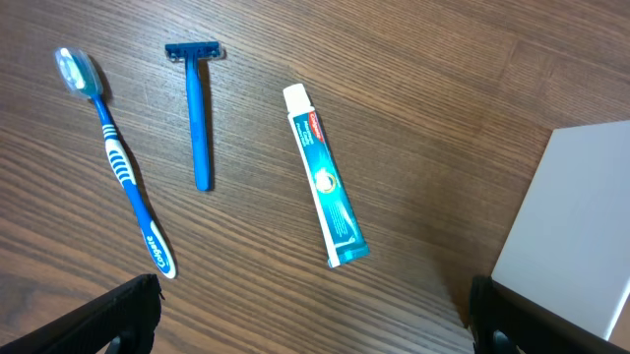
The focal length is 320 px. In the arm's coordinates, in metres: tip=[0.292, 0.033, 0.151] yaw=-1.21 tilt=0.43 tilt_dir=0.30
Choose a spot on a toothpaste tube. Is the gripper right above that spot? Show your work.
Toothpaste tube: at (346, 246)
Going straight down, the gripper lands at: (308, 214)
Offset right in the picture ≈ 0.030 m
Offset up in the picture ≈ -0.024 m
Picture right, in the arm's axes = (cos(yaw), sin(yaw)) = (cos(-1.21), sin(-1.21)) = (0.353, -0.936)
Picture up, in the arm's axes = (-sin(yaw), cos(yaw)) = (0.936, 0.353)
Move = offset right × picture right + offset up × picture up = 0.030 × (0.353, -0.936) + (-0.024) × (0.936, 0.353) = (-0.012, -0.037) m
Goal = tip + move = (0.292, 0.033) + (-0.012, -0.037) = (0.280, -0.004) m
Distance to move = √((-0.012)² + (-0.037)²) = 0.039 m
Lined up (within 0.02 m)? 0.039 ≥ 0.02, so no
